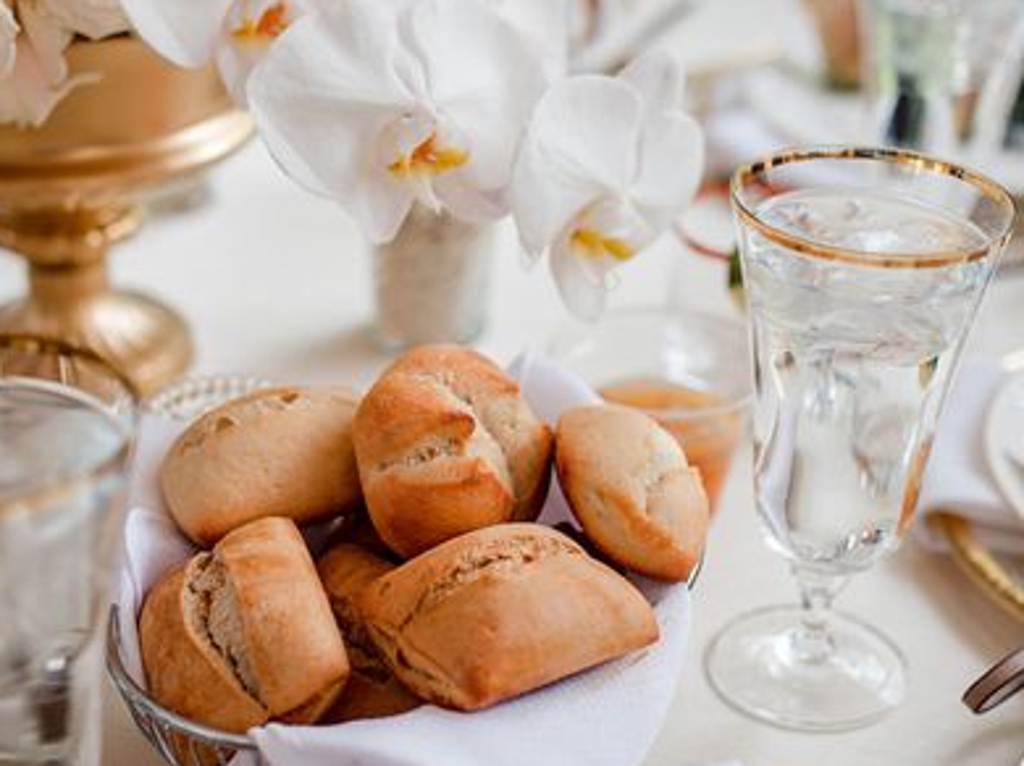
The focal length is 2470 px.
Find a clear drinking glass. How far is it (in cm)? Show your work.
Location: (846, 402)
Edge pixels: (799, 727), (883, 156)
Span in pixels = √((883 − 799)² + (727 − 156)²) = 577 px
True span ≈ 18.1 cm
Distance from the camera = focal length × true span ÷ span in pixels = 2470 × 18.1 ÷ 577 = 77.5 cm
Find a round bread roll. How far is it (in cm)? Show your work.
Location: (502, 615)
Edge pixels: (368, 628), (647, 602)
Span in pixels = √((647 − 368)² + (628 − 602)²) = 280 px
True span ≈ 7.8 cm
Distance from the camera = focal length × true span ÷ span in pixels = 2470 × 7.8 ÷ 280 = 68.8 cm
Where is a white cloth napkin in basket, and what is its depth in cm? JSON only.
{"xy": [429, 746], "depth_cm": 67.1}
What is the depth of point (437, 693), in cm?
68.6
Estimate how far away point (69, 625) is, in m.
0.621
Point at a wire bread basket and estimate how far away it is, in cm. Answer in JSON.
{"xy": [158, 722], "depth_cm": 69.0}
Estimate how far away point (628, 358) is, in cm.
94.8
